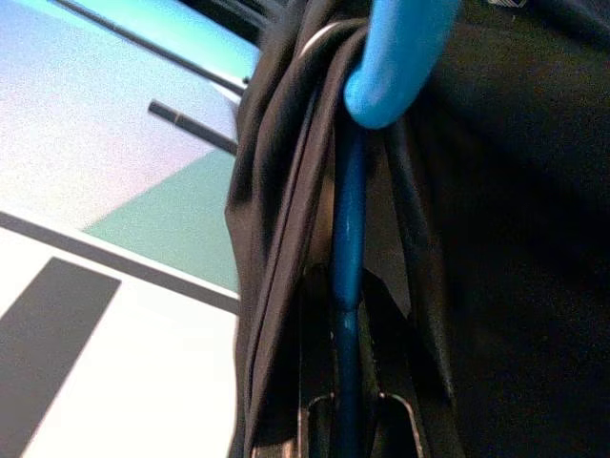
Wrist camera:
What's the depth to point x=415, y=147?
8.1 centimetres

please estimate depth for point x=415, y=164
8.3 centimetres

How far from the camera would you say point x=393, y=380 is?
6.7 centimetres

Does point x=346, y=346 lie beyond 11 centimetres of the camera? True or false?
False

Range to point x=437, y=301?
8.9 centimetres

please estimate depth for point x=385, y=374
6.9 centimetres

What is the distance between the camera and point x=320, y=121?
7.5 centimetres

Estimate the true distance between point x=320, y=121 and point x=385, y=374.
4.9 centimetres

